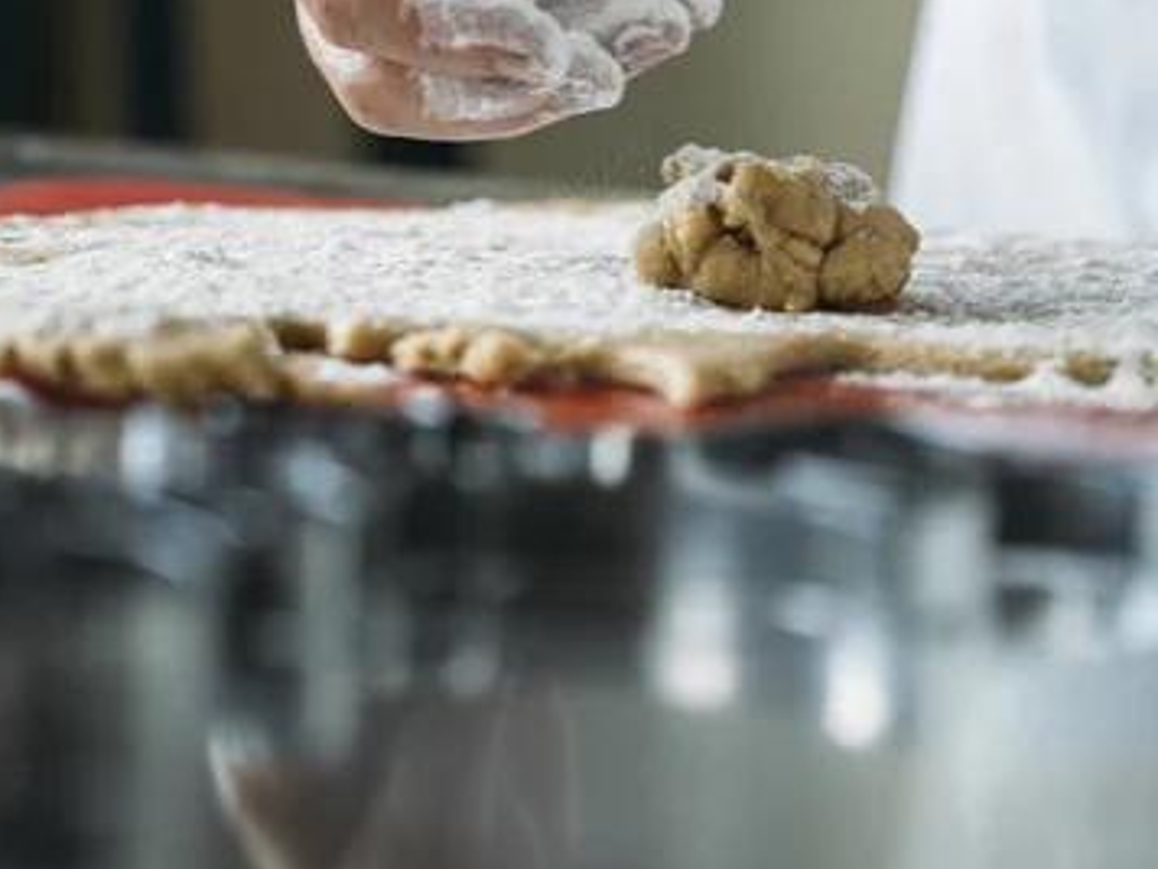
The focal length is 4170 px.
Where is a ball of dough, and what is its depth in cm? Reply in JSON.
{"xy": [775, 235], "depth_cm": 89.9}
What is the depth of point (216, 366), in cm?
77.1
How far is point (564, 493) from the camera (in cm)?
68.9
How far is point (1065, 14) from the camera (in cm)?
123.9
